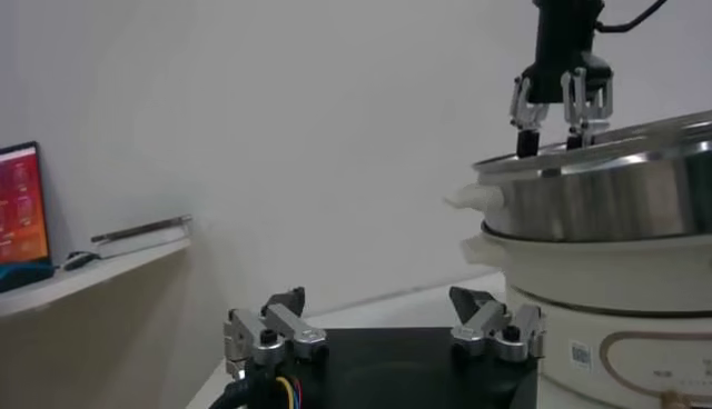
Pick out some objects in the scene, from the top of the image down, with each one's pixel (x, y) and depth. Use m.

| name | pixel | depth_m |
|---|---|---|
| stainless steel steamer tray | [652, 180] | 0.238 |
| monitor | [23, 230] | 0.672 |

